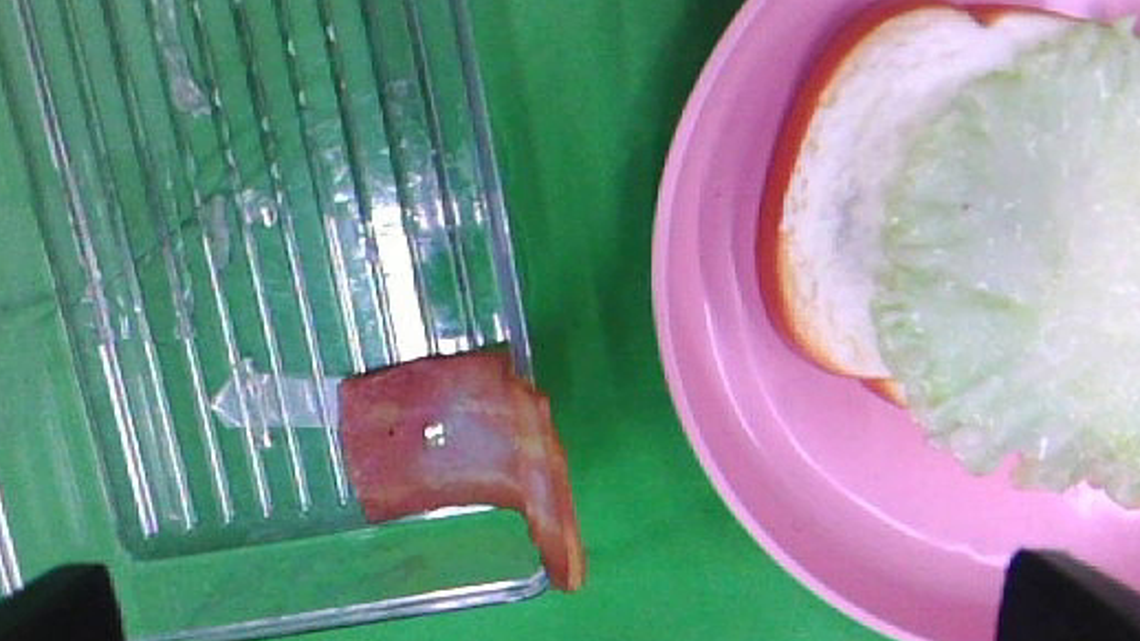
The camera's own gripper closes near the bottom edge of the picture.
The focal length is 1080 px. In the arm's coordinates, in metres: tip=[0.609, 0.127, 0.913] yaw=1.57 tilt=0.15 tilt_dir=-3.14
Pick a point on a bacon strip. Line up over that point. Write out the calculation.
Bacon strip: at (443, 430)
Where the gripper would land: (551, 404)
Error right in the image ≈ -0.028 m
Error up in the image ≈ -0.030 m
Image right, in the arm's axes = (cos(yaw), sin(yaw)) = (cos(1.57), sin(1.57)) = (0.001, 1.000)
Image up, in the arm's axes = (-sin(yaw), cos(yaw)) = (-1.000, 0.001)
Move = error right × image right + error up × image up = -0.028 × (0.001, 1.000) + (-0.030) × (-1.000, 0.001) = (0.030, -0.028) m
New position = tip + move = (0.609, 0.127) + (0.030, -0.028) = (0.639, 0.099) m
Length of the move = √(0.030² + (-0.028)²) = 0.041 m
Lined up before the move (within 0.02 m)? 0.041 ≥ 0.02, so no
